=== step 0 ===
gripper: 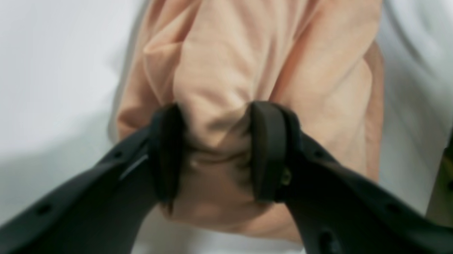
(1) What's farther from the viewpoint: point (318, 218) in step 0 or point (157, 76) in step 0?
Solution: Point (157, 76) in step 0
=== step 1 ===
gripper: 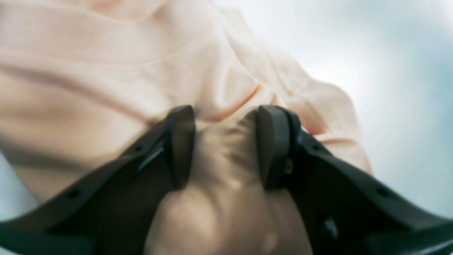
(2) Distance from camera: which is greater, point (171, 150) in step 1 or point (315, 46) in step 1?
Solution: Point (315, 46) in step 1
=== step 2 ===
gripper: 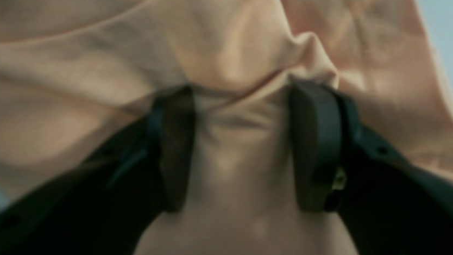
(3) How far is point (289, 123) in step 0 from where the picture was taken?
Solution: About 8.5cm
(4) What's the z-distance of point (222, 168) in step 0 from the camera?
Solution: About 9.9cm
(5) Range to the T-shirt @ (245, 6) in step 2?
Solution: About 9.7cm
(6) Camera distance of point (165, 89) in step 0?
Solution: About 10.3cm
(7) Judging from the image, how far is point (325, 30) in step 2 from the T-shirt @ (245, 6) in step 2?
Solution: About 2.9cm
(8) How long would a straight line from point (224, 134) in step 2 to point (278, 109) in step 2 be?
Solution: About 2.1cm
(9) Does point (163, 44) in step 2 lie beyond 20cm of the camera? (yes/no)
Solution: No
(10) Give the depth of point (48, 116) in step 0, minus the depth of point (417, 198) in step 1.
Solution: -2.5cm
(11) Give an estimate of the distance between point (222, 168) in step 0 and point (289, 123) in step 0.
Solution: About 3.4cm
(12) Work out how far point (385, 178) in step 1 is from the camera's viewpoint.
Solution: About 13.1cm
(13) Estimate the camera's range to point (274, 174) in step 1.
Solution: About 8.7cm
